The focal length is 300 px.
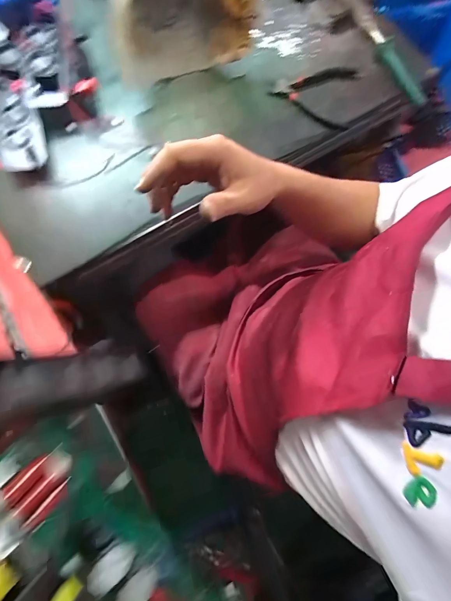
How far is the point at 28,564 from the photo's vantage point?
127 millimetres

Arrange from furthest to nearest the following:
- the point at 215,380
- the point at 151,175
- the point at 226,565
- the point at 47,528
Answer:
the point at 226,565 > the point at 215,380 > the point at 151,175 > the point at 47,528

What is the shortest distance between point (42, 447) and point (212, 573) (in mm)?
1094

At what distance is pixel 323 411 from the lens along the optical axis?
0.240m

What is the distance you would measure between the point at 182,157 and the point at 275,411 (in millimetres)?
272

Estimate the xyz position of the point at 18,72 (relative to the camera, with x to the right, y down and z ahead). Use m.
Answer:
(-0.318, -0.349, 0.458)

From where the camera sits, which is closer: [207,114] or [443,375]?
[443,375]

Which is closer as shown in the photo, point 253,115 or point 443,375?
point 443,375

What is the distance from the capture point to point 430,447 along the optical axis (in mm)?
175

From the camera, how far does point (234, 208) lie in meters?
0.291

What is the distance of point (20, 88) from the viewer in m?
0.449

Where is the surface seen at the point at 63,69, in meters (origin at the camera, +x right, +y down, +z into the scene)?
(-0.249, -0.355, 0.459)

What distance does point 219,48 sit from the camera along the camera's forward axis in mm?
524

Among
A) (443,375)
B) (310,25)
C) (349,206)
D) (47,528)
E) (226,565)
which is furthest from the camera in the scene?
(226,565)

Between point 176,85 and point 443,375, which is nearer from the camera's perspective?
point 443,375

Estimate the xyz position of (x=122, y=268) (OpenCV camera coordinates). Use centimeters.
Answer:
(-16.8, -5.3, 48.9)

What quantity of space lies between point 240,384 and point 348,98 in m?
0.538

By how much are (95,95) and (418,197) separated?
495 millimetres

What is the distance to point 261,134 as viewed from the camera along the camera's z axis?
0.517m

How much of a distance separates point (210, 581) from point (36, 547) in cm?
108.2

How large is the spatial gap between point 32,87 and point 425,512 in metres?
0.652

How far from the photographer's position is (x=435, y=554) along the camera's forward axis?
166 mm

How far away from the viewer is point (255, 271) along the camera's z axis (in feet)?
1.922
